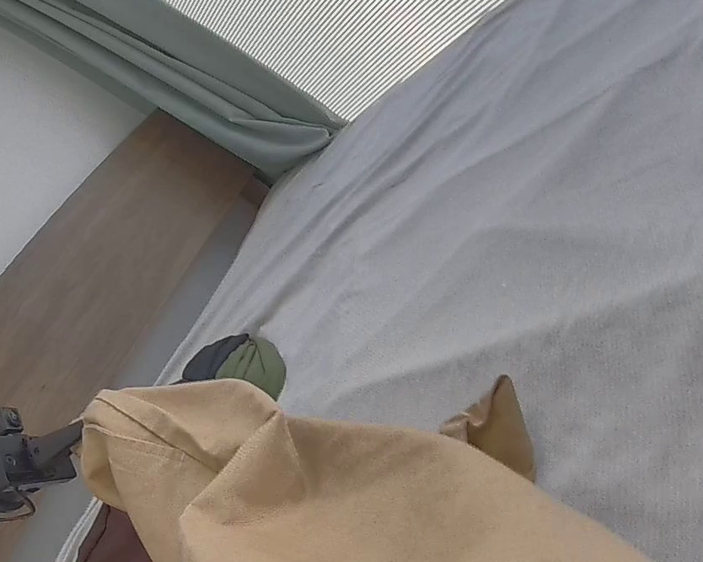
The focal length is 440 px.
Question: Using depth, how far is the spot at pixel (454, 399) from the spot at pixel (385, 386) (centimeters)?
Answer: About 7.7 centimetres

Question: Using depth, how far is the spot at pixel (165, 232) from the spot at pixel (528, 129) (centimeters)?
Answer: About 100.1 centimetres

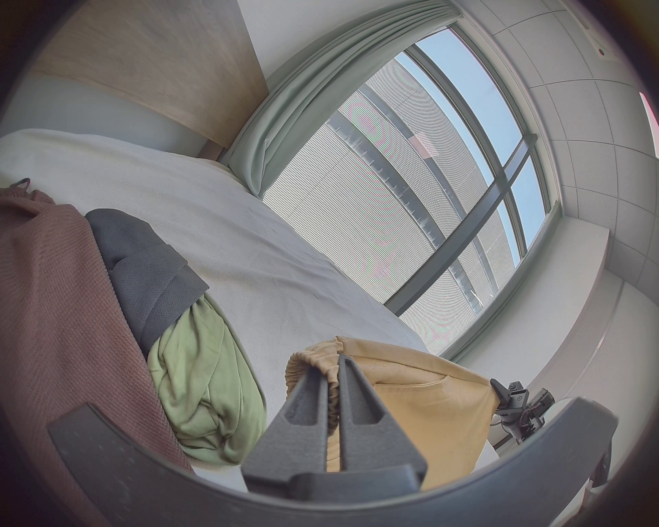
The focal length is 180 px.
Question: Using depth, how far is the spot at pixel (249, 320) from the spot at pixel (289, 108) (centimeters)?
Answer: About 96.8 centimetres

Question: Using depth, how far is the spot at pixel (220, 304) from the spot at pixel (225, 226) (centimeters)?
Answer: About 22.7 centimetres

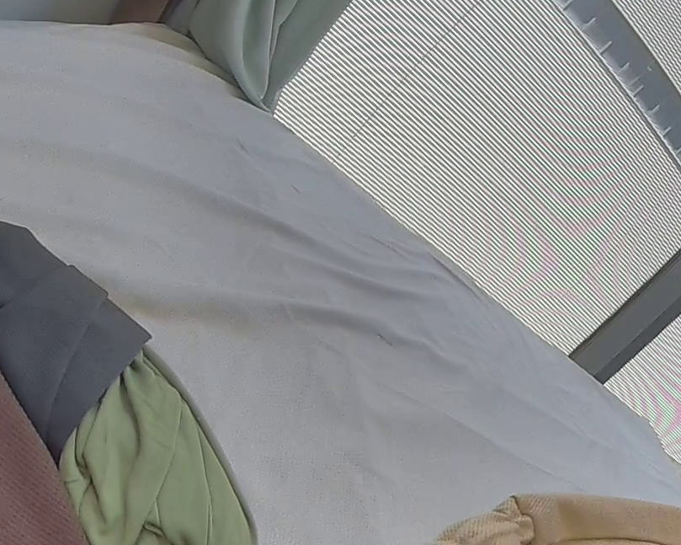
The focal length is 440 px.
Question: Using depth, how far is the spot at pixel (461, 95) from the spot at pixel (536, 298) (centimeters)?
Answer: About 67.6 centimetres

Question: Using depth, how far is the spot at pixel (474, 136) from the spot at pixel (332, 125) (centimeters)?
Answer: About 36.8 centimetres

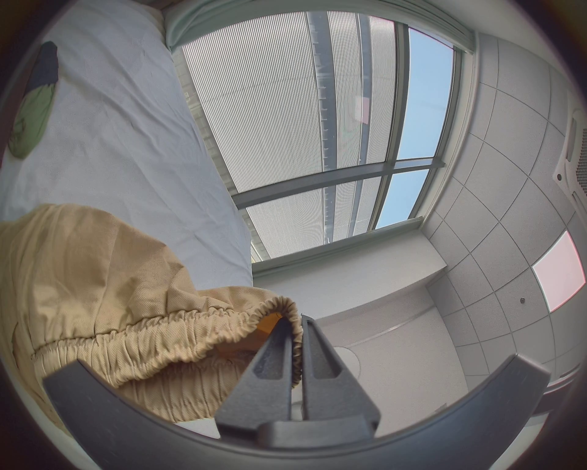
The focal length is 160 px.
Question: Using depth, how far is the spot at pixel (424, 252) from the spot at pixel (183, 170) (centimeters)?
Answer: About 299.8 centimetres

Question: Using depth, how far is the spot at pixel (329, 151) from the spot at pixel (366, 362) (centimeters)?
Answer: About 282.2 centimetres

